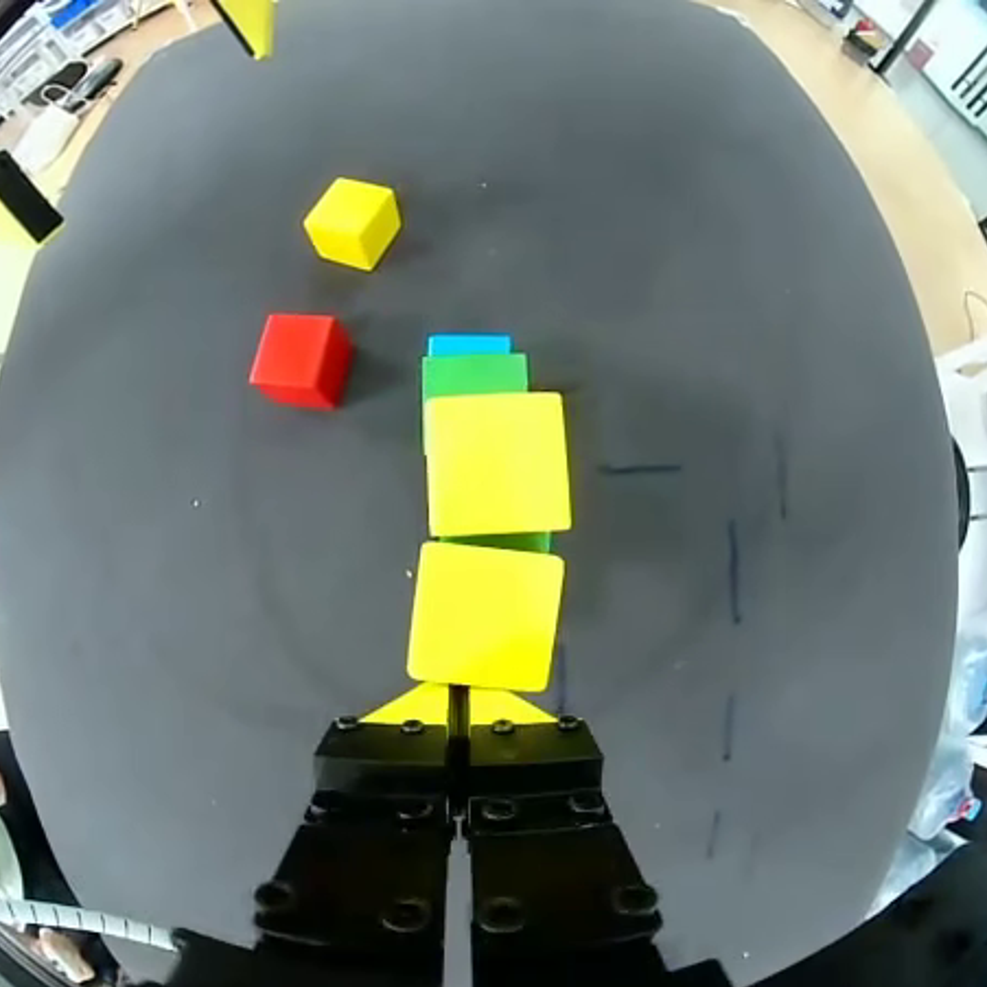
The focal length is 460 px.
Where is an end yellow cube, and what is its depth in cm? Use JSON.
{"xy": [484, 618], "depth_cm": 9.3}
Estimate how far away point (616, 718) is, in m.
0.18
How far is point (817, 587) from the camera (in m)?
0.18
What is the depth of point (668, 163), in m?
0.19
